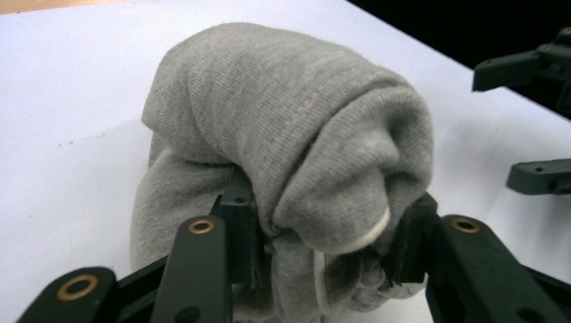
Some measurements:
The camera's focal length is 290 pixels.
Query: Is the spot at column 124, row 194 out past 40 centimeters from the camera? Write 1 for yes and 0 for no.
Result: 0
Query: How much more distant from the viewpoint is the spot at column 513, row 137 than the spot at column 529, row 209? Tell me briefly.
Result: Something like 6.6 centimeters.
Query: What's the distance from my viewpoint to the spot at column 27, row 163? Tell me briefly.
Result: Depth: 16.6 centimeters.
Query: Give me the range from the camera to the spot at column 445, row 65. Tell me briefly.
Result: 37.7 centimeters.
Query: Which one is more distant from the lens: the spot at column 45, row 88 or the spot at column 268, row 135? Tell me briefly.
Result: The spot at column 45, row 88, I'd say.
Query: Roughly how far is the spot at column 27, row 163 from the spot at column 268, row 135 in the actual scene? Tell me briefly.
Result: roughly 17.3 centimeters
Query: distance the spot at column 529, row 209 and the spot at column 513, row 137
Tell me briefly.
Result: 9.8 centimeters or so.
